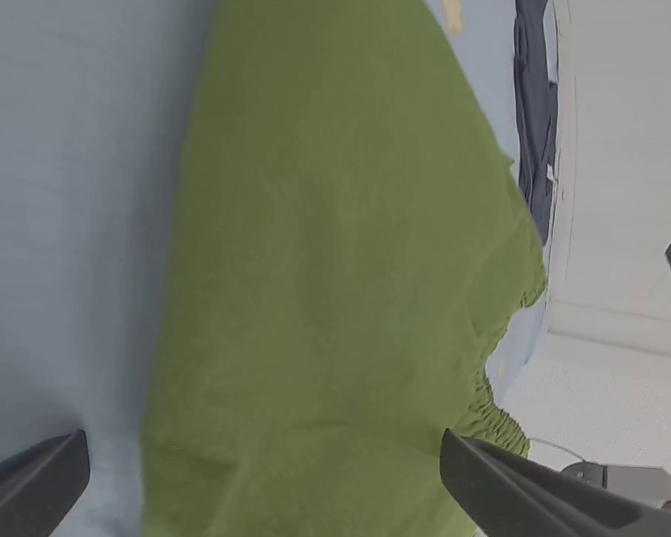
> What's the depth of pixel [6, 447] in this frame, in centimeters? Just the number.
6.2
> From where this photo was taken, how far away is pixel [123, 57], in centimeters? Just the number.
7.4
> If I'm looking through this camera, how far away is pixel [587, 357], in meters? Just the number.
0.837
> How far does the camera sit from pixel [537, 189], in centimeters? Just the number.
49.6
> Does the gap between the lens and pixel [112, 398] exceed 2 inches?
Yes
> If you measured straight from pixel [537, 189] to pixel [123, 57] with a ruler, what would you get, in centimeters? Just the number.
53.5
